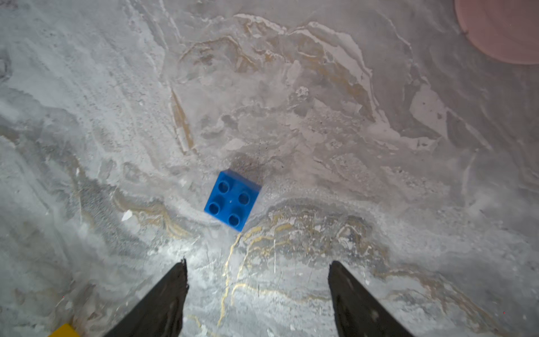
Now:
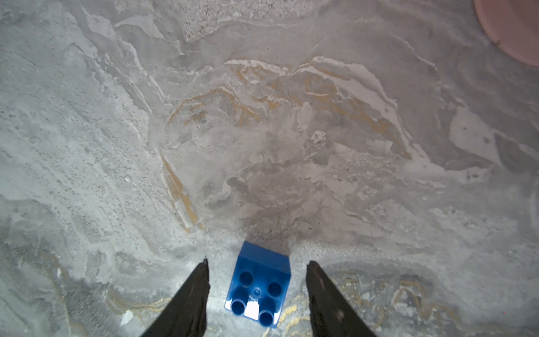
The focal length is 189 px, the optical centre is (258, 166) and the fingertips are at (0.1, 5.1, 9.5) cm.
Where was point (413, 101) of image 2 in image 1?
[386, 73]
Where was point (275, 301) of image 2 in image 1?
[243, 208]
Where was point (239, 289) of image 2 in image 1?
[217, 195]
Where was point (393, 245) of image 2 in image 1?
[346, 190]
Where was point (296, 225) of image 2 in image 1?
[272, 162]
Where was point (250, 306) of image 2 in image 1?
[223, 211]
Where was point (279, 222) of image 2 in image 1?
[258, 157]
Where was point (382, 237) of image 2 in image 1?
[338, 183]
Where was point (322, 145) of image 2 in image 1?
[303, 99]
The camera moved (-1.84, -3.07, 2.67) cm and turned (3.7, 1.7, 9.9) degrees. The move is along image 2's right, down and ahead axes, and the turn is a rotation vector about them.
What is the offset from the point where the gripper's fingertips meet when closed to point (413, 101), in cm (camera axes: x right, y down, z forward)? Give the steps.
Match in image 1: (386, 73)
Lens distortion: small
Without the rotation = (386, 73) rotated by (-3.7, -1.7, -9.9) degrees = (358, 70)
Shift in x = 358 - 413 = -55 px
Pixels from centre = 358 - 258 = 100 px
Depth = (focal length · move right - pixels from centre · move ahead) / shift = (189 · (-1.84) - 100 · 2.67) / (-55) = (-347.76 - 267) / (-55) = -614.76 / (-55) = 11.2 cm
Right of the camera ≈ 9.3 cm
Down from the camera ≈ -3.6 cm
From the fingertips = (right, down, depth) - fingertips = (9.3, -3.6, 11.2) - (0.1, 5.1, 9.5) = (9.2, -8.7, 1.7) cm
Between the fingers? no
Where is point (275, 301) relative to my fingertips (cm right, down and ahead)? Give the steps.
Match in image 1: (243, 208)
Lens distortion: small
Without the rotation = (243, 208) rotated by (-3.7, -1.7, -9.9) degrees = (246, 224)
Shift in y = 224 - 301 = -77 px
Pixels from centre = 224 - 166 = 58 px
Depth = (focal length · move down - pixels from centre · move ahead) / shift = (189 · (-3.07) - 58 · 2.67) / (-77) = (-580.23 - 154.86) / (-77) = -735.09 / (-77) = 9.5 cm
Right of the camera ≈ 0.9 cm
Down from the camera ≈ 6.4 cm
From the fingertips = (right, down, depth) - fingertips = (0.9, 6.4, 9.5) - (0.1, 5.1, 9.5) = (0.8, 1.3, 0.0) cm
Between the fingers? maybe
